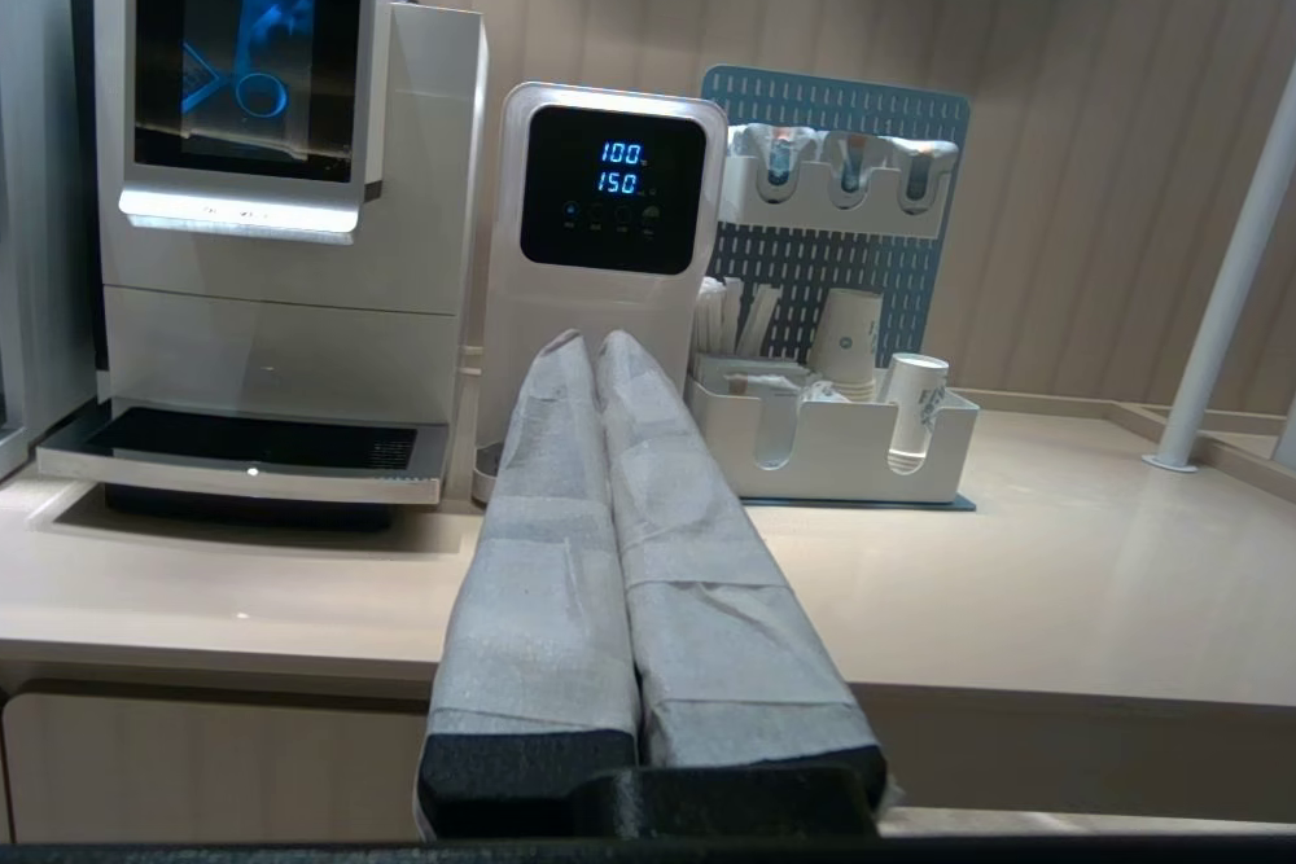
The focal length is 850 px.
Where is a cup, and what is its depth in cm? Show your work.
Position in the image: (914, 382)
Endpoints: (892, 468), (923, 356)
Apparent size = √((923 − 892)² + (468 − 356)²) = 116 px
True size ≈ 11.1 cm
Distance = focal length × true size / apparent size = 850 × 11.1 / 116 = 81.3 cm
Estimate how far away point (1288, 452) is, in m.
1.01
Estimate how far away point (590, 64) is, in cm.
106.5
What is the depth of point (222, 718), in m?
0.51
